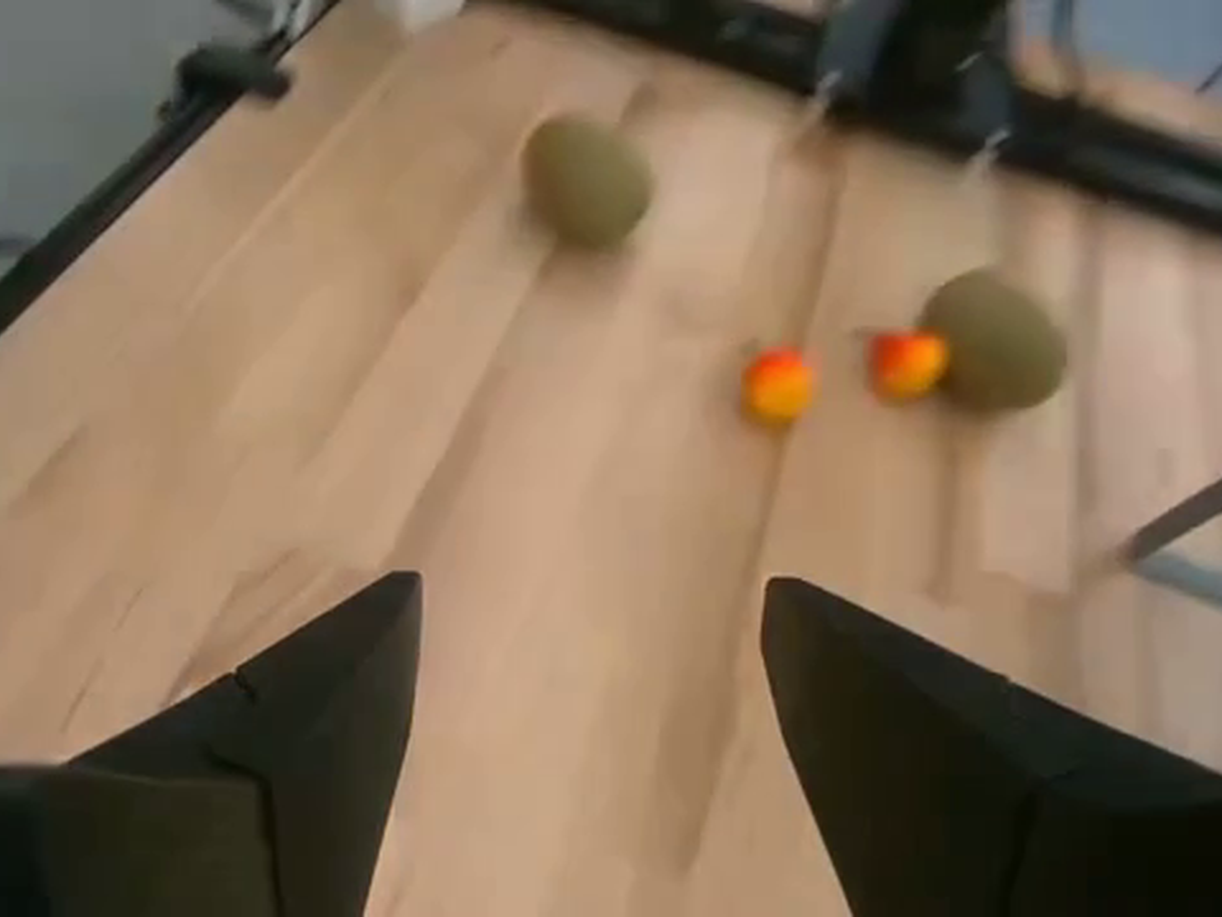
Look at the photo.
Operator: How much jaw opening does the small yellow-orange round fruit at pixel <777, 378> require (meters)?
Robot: ~0.030 m.
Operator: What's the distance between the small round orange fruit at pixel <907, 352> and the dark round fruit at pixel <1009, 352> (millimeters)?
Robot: ~45 mm.
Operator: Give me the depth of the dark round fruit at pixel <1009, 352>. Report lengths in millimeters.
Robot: ~381 mm.
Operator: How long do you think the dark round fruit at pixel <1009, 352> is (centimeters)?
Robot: ~6.6 cm.
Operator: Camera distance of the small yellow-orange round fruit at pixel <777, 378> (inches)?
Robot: ~14.5 in.
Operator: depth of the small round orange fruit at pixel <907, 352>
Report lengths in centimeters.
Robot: ~38.7 cm.
